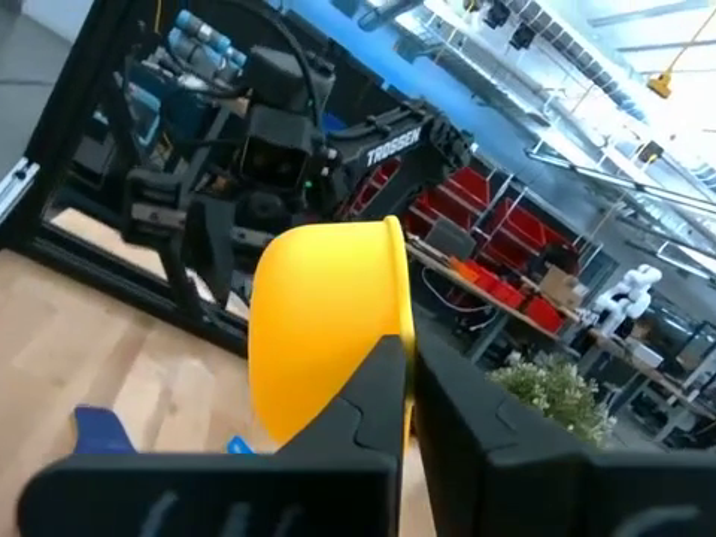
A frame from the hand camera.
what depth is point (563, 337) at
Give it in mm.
3736mm
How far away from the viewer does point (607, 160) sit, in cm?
483cm
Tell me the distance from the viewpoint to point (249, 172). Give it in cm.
35cm
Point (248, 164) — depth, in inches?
13in
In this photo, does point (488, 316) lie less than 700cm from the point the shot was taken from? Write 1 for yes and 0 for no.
1
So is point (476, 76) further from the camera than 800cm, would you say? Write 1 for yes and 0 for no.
0
